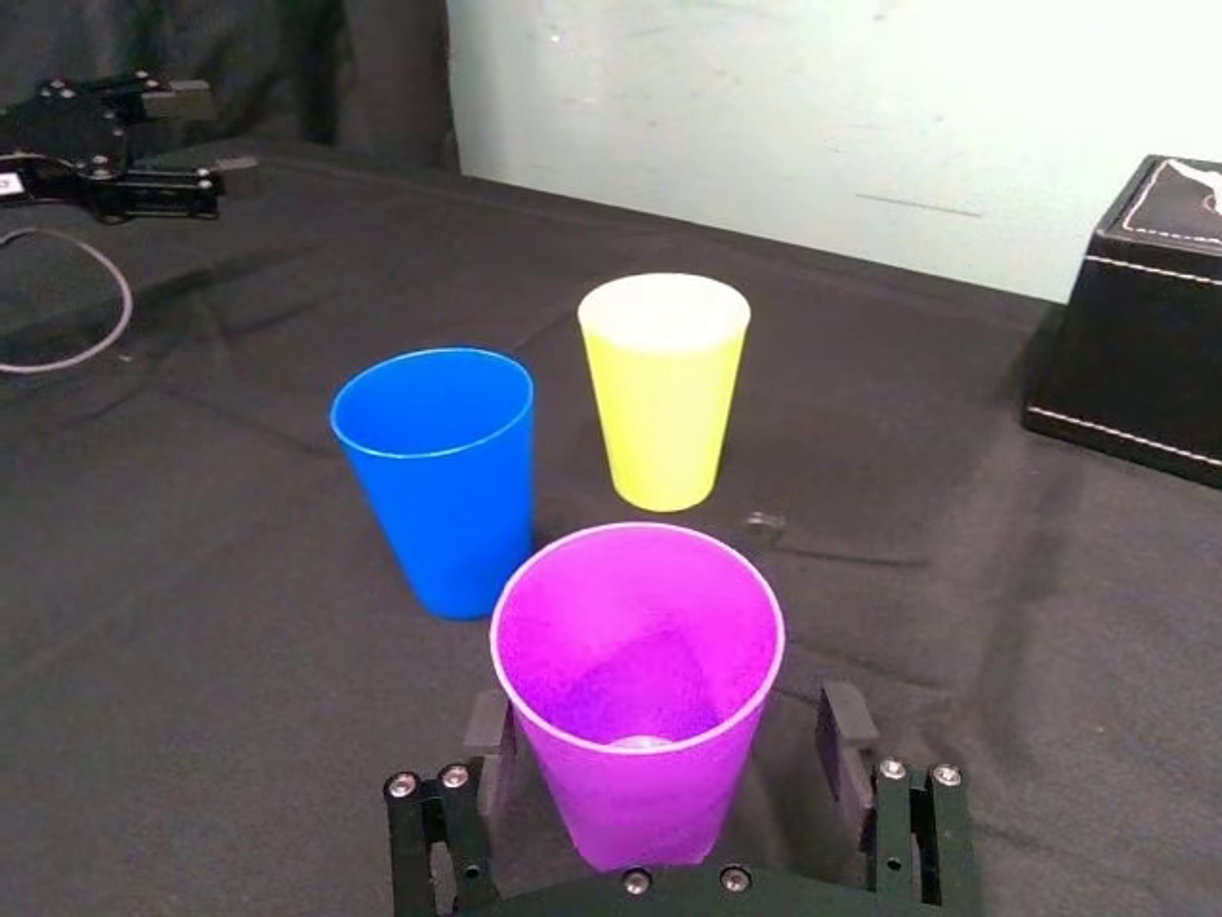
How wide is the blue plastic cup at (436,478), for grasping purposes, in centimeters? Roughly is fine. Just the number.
5
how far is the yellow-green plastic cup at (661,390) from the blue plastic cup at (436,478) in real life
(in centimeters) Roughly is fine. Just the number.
9
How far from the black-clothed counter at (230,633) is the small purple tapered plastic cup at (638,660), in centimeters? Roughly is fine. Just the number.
16
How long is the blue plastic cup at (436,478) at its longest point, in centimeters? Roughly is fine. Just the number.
9
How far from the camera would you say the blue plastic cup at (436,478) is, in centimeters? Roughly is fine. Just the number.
22
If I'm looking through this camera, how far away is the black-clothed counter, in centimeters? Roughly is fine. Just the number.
27
